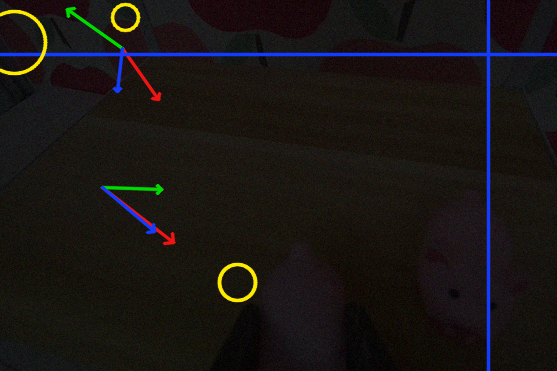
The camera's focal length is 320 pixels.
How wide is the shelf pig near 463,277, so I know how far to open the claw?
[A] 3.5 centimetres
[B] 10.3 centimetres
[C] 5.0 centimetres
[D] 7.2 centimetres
[A]

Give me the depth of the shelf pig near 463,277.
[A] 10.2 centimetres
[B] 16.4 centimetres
[A]

